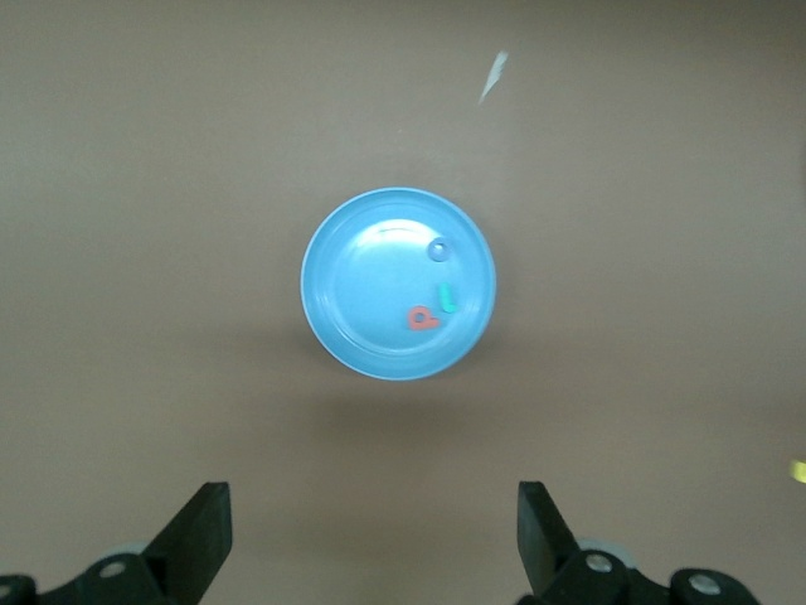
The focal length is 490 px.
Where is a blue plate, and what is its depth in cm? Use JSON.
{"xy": [398, 270], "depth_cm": 51.6}
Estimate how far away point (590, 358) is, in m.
0.53
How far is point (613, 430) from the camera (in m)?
0.54
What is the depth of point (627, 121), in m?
0.50
